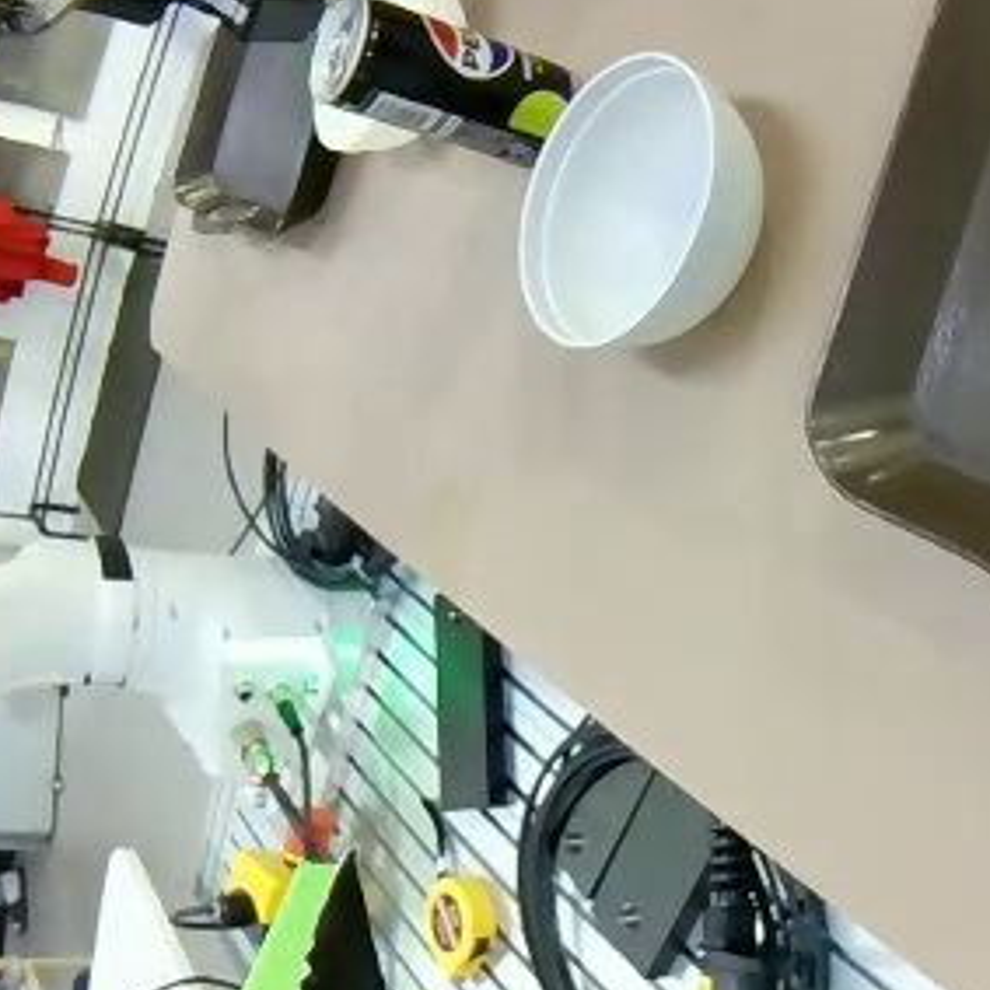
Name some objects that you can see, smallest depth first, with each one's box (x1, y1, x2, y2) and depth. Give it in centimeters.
white bowl: [521, 52, 763, 350]; 51.3 cm
yellow tape measure: [423, 875, 500, 980]; 80.6 cm

